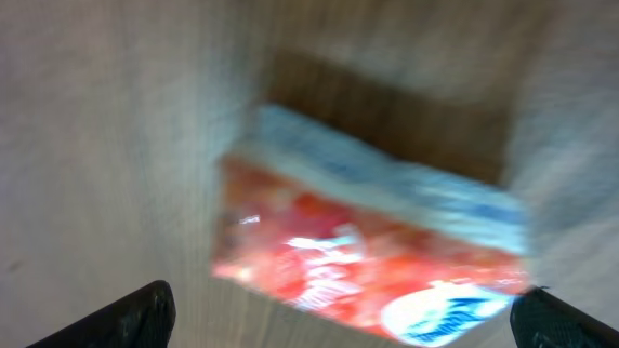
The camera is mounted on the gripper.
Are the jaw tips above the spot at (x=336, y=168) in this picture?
No.
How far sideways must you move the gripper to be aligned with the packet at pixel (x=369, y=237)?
Right 0.6cm.
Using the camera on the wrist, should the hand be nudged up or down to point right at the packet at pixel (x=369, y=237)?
Up.
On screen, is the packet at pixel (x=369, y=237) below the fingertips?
No.
